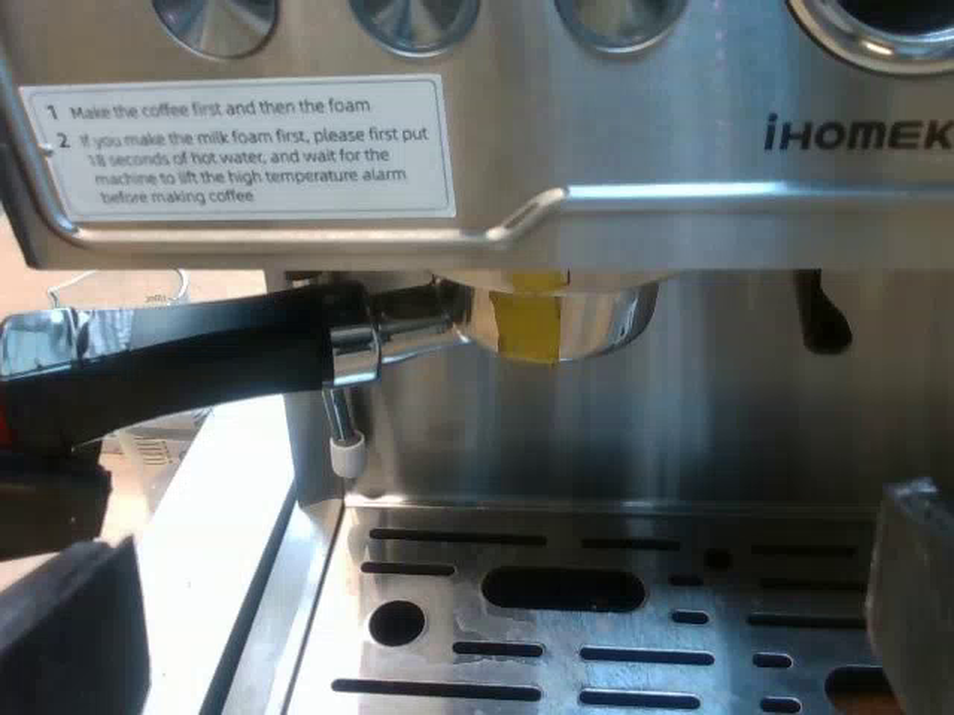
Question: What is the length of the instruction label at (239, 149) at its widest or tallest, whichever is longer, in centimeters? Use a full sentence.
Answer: In the real world, the longest dimension of the instruction label at (239, 149) is about 6.8 cm.

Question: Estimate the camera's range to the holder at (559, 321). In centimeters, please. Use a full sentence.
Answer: Seen from the camera, the holder at (559, 321) lies at a depth of 20.7 cm.

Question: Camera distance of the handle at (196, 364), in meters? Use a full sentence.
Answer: The distance between the lens and the handle at (196, 364) is 0.209 m.

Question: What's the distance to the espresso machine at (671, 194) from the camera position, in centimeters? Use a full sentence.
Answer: The distance between the lens and the espresso machine at (671, 194) is 15.1 cm.

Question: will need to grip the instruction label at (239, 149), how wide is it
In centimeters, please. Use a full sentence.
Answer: The real-world width of the instruction label at (239, 149) is close to 2.5 cm.

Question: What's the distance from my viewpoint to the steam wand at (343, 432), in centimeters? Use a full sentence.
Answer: In this image, the depth of the steam wand at (343, 432) is roughly 32.8 cm.

